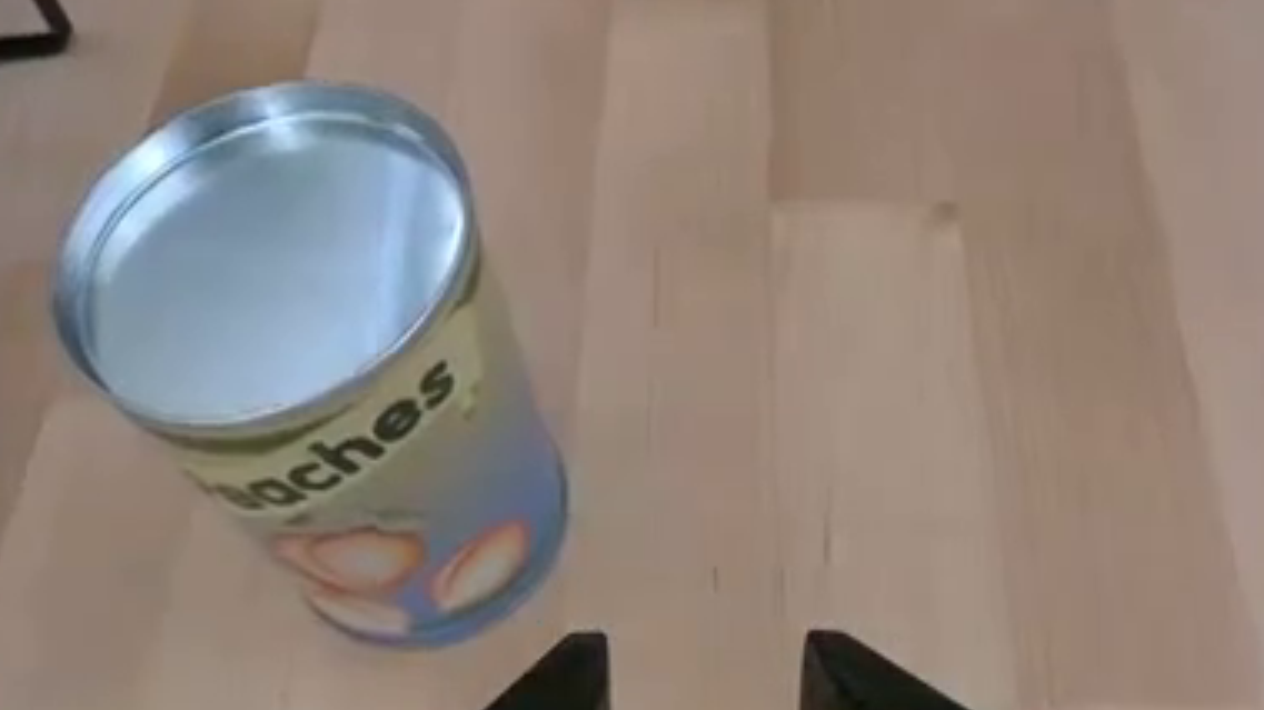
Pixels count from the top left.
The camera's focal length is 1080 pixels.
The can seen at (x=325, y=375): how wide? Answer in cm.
5.9 cm
